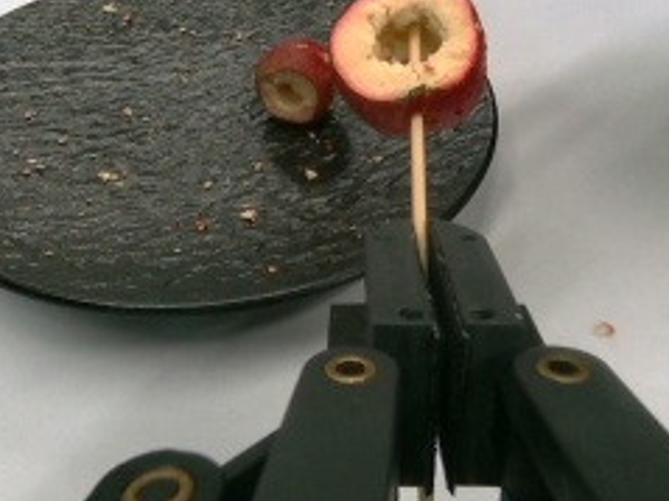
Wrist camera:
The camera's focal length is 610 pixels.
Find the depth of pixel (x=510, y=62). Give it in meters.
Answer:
0.287 m
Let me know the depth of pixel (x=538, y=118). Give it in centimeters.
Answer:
25.7 cm
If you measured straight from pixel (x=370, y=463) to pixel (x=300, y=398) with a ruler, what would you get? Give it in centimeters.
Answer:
1.3 cm
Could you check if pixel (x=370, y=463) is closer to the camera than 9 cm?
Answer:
Yes
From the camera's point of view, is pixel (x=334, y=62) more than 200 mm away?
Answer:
No
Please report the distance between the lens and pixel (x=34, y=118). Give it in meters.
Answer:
0.223 m
